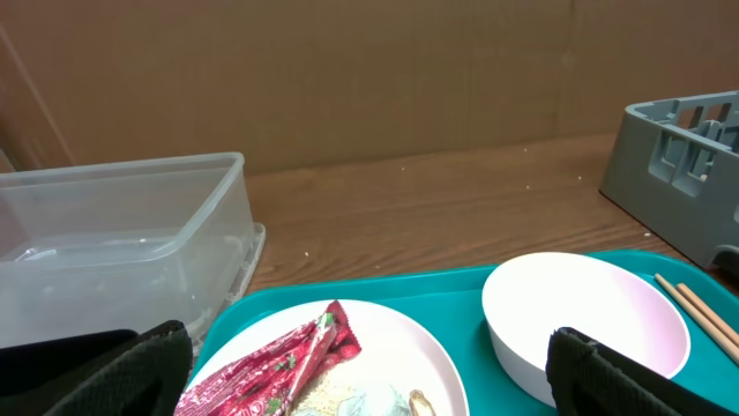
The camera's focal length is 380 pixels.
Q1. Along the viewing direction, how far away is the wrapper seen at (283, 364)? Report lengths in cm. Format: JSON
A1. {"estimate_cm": 24.4}

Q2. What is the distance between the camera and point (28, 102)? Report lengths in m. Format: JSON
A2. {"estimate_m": 0.530}

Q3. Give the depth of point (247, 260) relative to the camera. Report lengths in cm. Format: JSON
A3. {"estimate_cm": 39.4}

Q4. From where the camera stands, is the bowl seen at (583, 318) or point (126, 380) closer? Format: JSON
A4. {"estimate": "point (126, 380)"}

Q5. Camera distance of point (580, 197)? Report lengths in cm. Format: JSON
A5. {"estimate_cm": 45.5}

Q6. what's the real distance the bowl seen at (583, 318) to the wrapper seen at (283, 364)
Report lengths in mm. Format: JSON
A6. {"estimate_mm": 222}

